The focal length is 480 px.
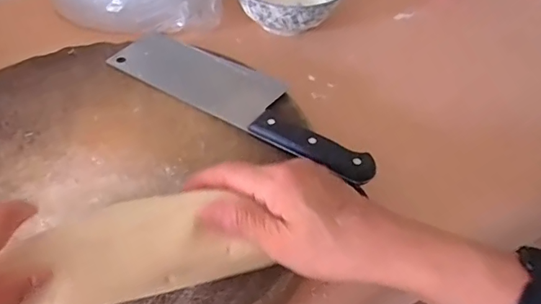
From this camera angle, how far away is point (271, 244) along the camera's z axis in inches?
10.93

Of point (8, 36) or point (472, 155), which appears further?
point (472, 155)

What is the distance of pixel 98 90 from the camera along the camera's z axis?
1.513 ft

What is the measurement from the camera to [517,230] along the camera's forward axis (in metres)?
0.984

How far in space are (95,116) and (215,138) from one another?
115mm

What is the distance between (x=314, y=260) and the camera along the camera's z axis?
273 mm

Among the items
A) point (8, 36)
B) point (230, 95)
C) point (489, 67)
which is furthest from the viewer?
point (489, 67)

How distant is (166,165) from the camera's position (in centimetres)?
40.2

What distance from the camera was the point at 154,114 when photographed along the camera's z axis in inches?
17.67

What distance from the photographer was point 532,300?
0.262m

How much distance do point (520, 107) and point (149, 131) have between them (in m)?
0.709

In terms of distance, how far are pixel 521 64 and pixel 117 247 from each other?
75.5cm

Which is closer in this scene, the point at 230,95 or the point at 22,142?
the point at 22,142

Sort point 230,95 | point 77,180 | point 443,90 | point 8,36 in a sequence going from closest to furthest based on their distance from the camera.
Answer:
1. point 77,180
2. point 230,95
3. point 8,36
4. point 443,90

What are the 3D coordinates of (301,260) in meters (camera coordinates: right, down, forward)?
(0.017, 0.062, 0.275)

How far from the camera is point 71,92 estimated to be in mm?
455

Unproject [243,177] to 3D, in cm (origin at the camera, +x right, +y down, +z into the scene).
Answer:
(-1.7, 1.6, 29.6)

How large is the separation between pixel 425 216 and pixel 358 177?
721mm

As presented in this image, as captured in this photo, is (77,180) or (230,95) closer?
(77,180)

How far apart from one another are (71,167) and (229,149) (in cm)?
13.5

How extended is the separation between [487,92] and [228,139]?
0.632m

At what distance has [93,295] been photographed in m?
0.274

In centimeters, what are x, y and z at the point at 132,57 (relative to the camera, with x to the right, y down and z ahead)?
(-14.7, -10.1, 50.2)
